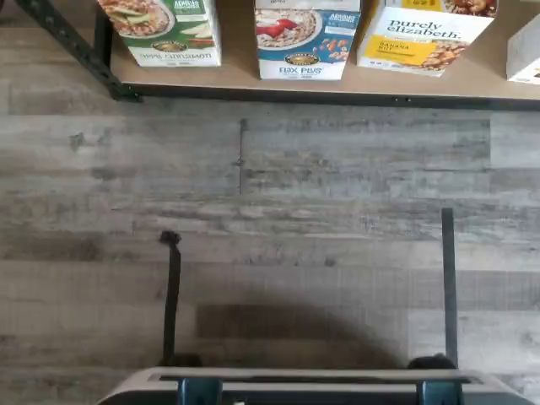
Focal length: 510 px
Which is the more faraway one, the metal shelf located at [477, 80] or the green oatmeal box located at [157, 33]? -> The metal shelf
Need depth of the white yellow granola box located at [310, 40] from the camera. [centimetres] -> About 66 cm
